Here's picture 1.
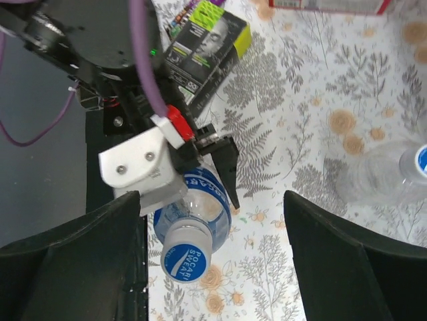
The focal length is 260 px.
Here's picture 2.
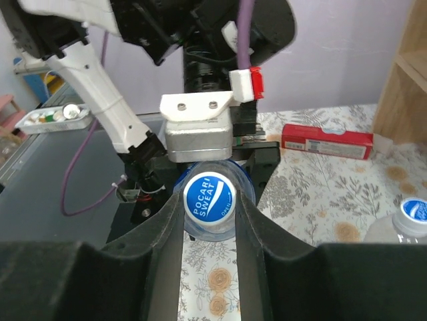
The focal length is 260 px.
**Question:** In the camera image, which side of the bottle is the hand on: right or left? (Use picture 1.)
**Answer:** Left.

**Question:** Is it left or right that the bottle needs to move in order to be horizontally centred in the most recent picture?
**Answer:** Left.

